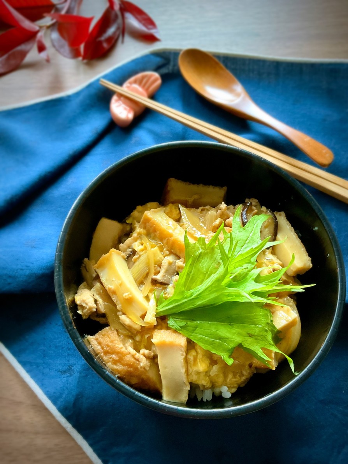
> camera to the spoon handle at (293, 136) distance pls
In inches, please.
14.5 inches
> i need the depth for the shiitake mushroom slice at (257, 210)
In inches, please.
13.2 inches
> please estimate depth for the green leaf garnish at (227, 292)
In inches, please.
11.7 inches
